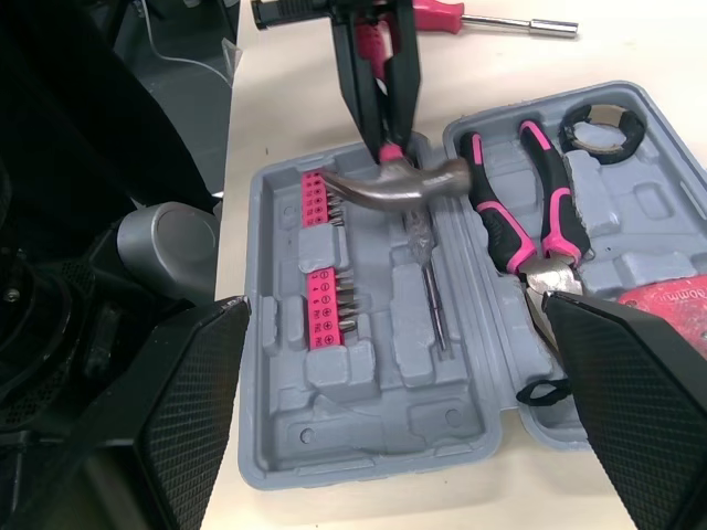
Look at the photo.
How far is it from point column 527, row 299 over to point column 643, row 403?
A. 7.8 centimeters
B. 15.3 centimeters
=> B.
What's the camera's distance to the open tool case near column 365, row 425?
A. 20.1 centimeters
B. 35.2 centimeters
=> A.
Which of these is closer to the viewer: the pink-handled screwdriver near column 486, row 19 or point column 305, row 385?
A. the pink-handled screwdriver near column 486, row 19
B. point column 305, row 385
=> B.
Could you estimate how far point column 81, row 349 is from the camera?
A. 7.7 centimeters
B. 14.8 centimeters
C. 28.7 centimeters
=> C.
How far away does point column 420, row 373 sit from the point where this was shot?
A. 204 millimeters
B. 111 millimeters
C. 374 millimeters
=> A.
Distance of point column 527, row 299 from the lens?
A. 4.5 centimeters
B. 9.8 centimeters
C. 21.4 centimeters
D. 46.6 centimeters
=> C.
